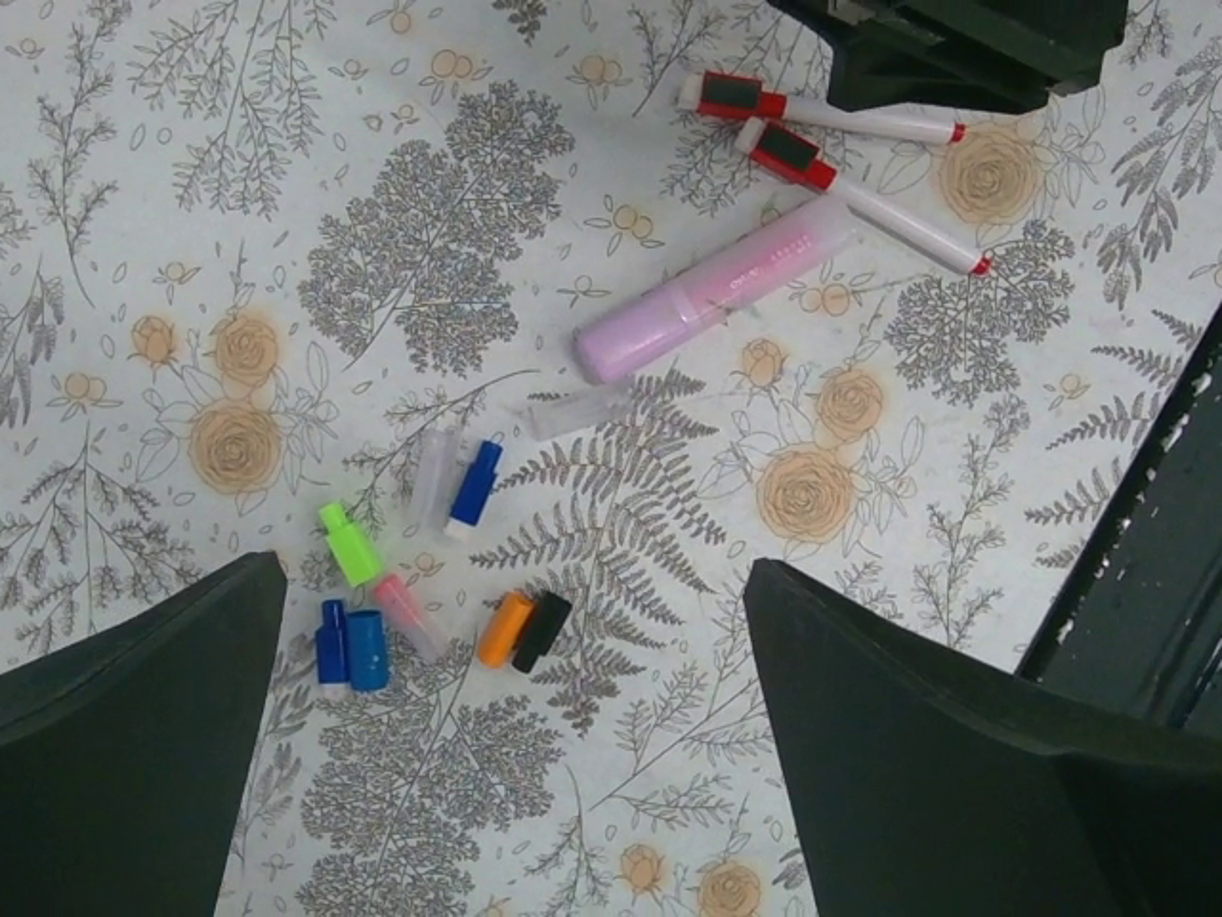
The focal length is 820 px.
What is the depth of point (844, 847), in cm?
10.5
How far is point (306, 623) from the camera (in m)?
0.35
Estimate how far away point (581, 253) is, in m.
0.33
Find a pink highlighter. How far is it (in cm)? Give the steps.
Location: (657, 323)
Edge pixels: (580, 365), (850, 213)
Apparent size = sqrt((850 - 580)^2 + (365 - 213)^2) = 310 px
Physical size: about 12.0 cm
Depth = focal length * physical size / apparent size = 820 * 12.0 / 310 = 31.7 cm
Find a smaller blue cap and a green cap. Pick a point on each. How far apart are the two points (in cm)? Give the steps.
Smaller blue cap: pixel (482, 469), depth: about 33.1 cm
Green cap: pixel (359, 562), depth: about 33.3 cm
Gap across the image: about 6.3 cm
Depth gap = 33.3 - 33.1 = 0.2 cm
Distance = sqrt(gap across the image^2 + depth gap^2) = sqrt(6.3^2 + 0.2^2) = 6.3 cm
